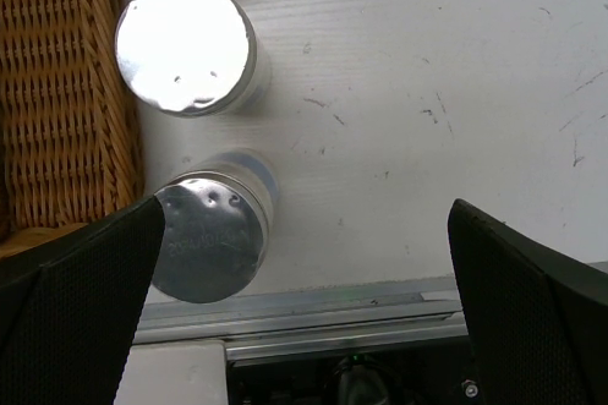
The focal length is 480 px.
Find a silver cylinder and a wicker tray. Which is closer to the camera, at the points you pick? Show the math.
Silver cylinder: pixel (192, 58), depth ~ 20.0 cm
Wicker tray: pixel (37, 158), depth ~ 33.5 cm
Compare the depths: 20.0 < 33.5
Answer: silver cylinder
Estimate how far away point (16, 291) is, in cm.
8.0
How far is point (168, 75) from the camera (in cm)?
20.0
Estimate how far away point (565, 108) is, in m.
0.366
